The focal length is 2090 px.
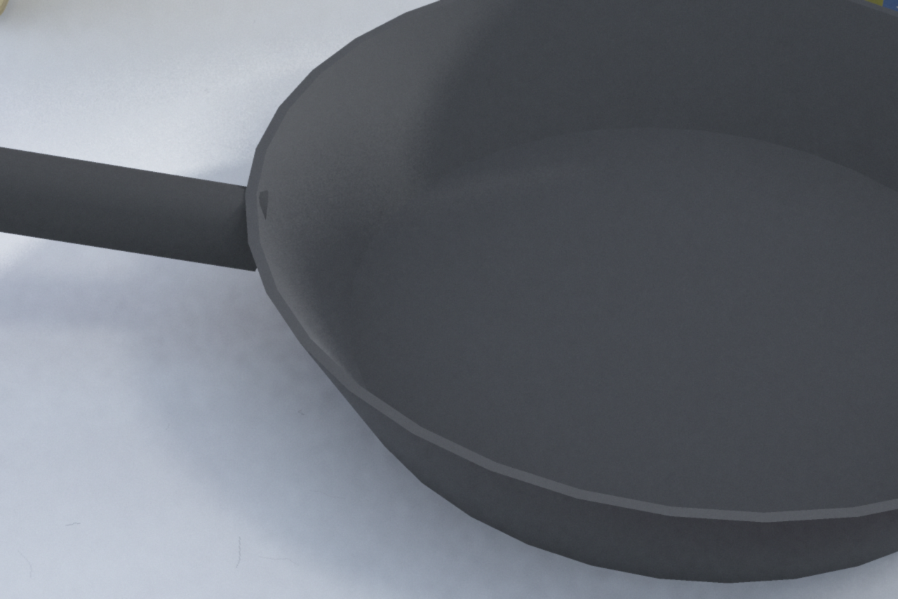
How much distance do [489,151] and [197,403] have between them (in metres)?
0.137

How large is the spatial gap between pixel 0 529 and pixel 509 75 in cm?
21.8

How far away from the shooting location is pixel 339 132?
59.5 centimetres

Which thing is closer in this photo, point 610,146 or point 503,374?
point 503,374

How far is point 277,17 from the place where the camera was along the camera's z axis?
70.1 centimetres

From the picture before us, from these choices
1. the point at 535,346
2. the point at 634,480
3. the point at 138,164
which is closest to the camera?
the point at 634,480

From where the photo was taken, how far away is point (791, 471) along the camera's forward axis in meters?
0.531

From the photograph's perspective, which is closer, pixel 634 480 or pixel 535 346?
pixel 634 480

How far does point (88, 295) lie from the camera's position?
583 millimetres

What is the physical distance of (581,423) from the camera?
1.779 feet

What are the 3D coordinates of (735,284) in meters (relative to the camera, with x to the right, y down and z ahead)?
(0.081, -0.004, 0.590)

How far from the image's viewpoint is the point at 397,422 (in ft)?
1.575

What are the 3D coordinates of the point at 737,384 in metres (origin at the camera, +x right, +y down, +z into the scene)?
(0.077, 0.023, 0.556)

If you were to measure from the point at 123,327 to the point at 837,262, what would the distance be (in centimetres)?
20.3

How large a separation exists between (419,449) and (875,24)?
0.228 metres

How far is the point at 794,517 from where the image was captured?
460mm

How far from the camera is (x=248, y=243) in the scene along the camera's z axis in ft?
1.785

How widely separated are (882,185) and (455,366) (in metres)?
0.156

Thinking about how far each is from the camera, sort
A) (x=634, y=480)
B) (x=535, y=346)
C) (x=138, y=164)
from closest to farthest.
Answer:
(x=634, y=480) → (x=535, y=346) → (x=138, y=164)

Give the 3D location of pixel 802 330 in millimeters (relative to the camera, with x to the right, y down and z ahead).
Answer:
(97, 9, 575)

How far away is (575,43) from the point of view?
0.642 m

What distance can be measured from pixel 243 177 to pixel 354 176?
4.7 centimetres

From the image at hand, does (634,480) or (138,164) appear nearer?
(634,480)
